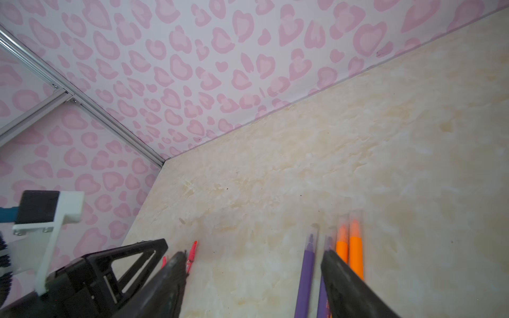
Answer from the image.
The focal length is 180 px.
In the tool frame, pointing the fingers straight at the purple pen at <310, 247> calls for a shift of 9.3 centimetres to the right and 15.6 centimetres down.
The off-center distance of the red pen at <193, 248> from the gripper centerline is 13.2 centimetres to the left.
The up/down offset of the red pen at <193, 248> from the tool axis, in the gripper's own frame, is 26.4 centimetres down.
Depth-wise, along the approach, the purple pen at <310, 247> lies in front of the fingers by 13.1 centimetres.
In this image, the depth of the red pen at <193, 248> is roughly 40.5 centimetres.
